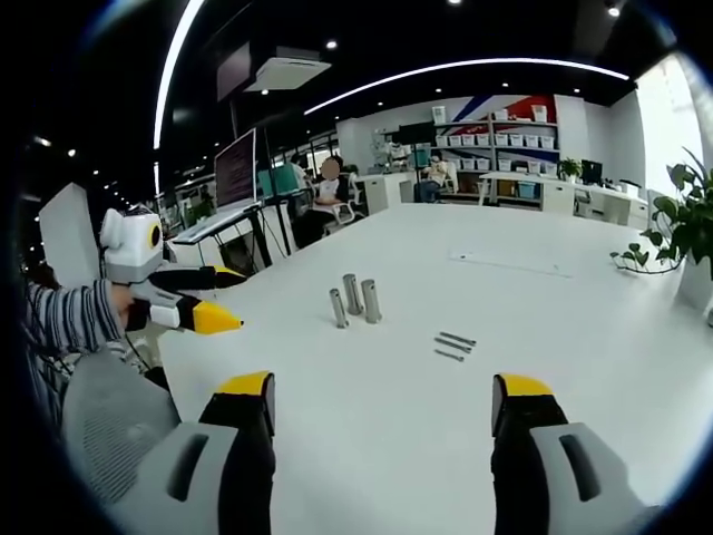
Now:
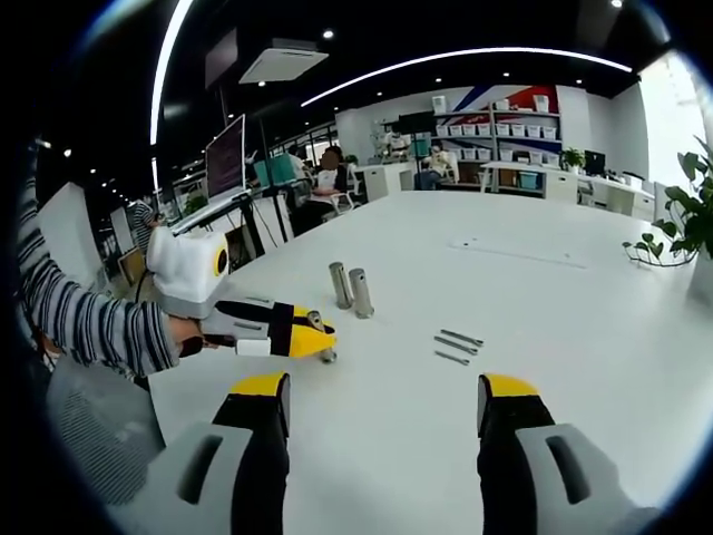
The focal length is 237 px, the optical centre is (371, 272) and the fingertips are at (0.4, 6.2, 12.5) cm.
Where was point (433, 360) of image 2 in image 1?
[433, 360]
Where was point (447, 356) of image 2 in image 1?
[445, 354]
